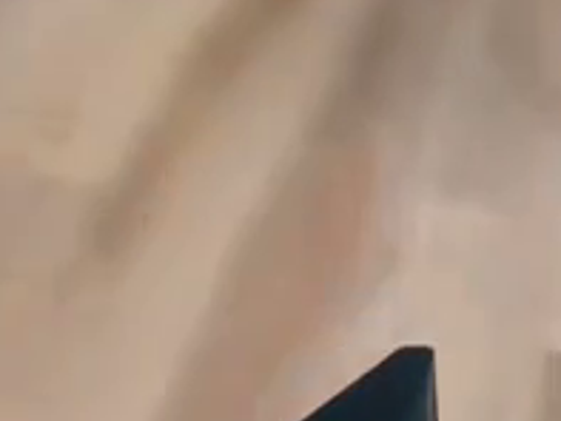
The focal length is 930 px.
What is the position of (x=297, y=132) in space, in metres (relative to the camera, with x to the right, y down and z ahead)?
(0.006, -0.023, 0.284)

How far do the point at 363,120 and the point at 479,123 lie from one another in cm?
3.6

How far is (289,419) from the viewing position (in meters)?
0.227

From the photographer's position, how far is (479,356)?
23.0 centimetres

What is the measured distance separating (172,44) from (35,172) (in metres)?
0.062

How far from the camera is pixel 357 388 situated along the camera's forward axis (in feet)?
0.310

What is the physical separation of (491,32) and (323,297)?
0.115 metres

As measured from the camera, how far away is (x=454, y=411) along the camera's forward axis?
221 mm

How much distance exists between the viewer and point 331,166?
0.902 feet

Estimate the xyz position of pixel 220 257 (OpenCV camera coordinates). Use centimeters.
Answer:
(-1.5, 1.3, 26.0)

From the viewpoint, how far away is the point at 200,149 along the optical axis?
0.935 ft

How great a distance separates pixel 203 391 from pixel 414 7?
5.98 inches

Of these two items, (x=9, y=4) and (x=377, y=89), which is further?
(x=9, y=4)

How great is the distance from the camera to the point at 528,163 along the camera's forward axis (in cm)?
26.5

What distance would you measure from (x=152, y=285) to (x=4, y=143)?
72mm

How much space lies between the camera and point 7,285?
0.864 feet

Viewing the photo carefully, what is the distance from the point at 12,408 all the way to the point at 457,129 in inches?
5.57

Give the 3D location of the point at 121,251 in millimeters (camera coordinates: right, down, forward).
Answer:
(-41, 11, 266)

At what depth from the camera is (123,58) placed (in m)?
0.313
